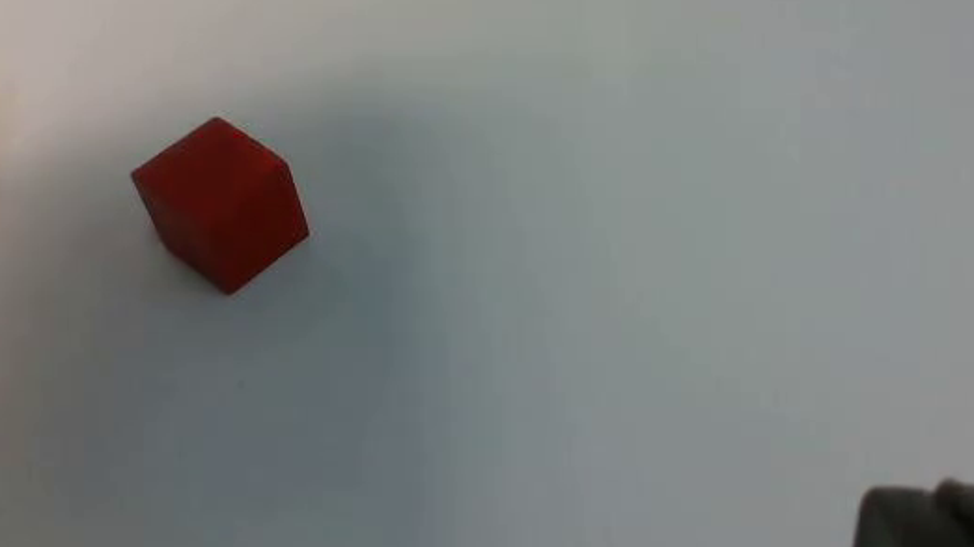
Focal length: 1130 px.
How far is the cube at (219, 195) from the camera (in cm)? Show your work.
True span ~ 6.8 cm
Endpoints: (180, 140), (268, 265)
Span in the image = sqrt((268 - 180)**2 + (265 - 140)**2) = 153 px
Depth = focal length * true span / span in the image = 1130 * 6.8 / 153 = 50.2 cm
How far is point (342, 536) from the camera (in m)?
0.434
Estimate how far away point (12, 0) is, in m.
0.682
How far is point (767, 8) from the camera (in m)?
0.620
